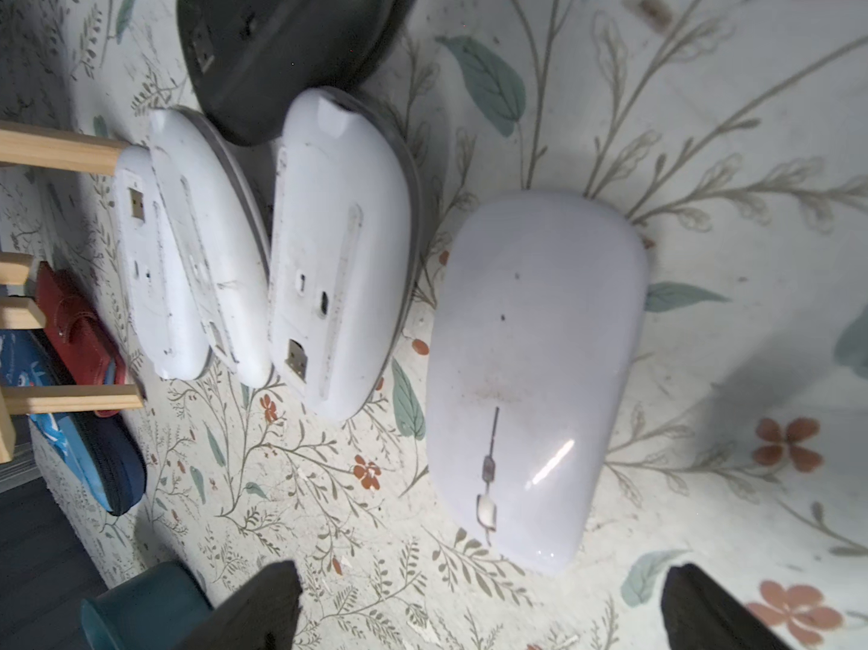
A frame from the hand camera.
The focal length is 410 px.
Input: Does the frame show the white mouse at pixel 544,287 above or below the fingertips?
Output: The white mouse at pixel 544,287 appears above the fingertips in the frame.
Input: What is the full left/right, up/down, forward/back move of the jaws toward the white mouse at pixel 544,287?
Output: The fingertips need to go 0.6 inches to the right, 2.2 inches up and 1.4 inches forward.
